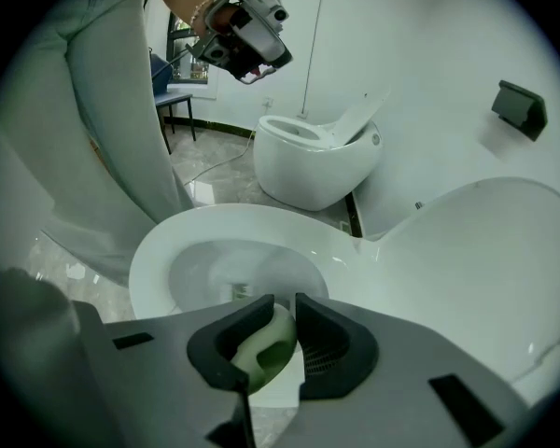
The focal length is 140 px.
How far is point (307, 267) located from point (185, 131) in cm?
173.5

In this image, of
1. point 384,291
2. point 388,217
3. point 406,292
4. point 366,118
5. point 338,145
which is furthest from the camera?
point 388,217

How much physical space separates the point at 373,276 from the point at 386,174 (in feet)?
2.466

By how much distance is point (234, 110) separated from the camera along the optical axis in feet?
3.684

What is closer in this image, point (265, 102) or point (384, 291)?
point (384, 291)

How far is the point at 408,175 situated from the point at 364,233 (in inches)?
16.99

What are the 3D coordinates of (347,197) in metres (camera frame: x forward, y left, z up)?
(1.113, -0.569, 0.226)

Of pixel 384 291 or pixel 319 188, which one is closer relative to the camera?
pixel 384 291

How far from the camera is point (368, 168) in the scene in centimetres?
61.4

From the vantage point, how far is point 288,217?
0.302 m

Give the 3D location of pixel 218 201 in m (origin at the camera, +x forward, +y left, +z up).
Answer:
(0.802, 0.363, 0.136)

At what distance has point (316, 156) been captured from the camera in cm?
58.4

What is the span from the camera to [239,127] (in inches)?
48.75

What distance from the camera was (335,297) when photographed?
25.2 cm

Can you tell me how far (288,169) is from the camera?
0.677 metres

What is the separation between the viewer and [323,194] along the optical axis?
2.493 feet

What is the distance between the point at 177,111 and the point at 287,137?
154.3 centimetres

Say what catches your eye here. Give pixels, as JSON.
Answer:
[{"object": "toilet brush", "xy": [264, 350]}]
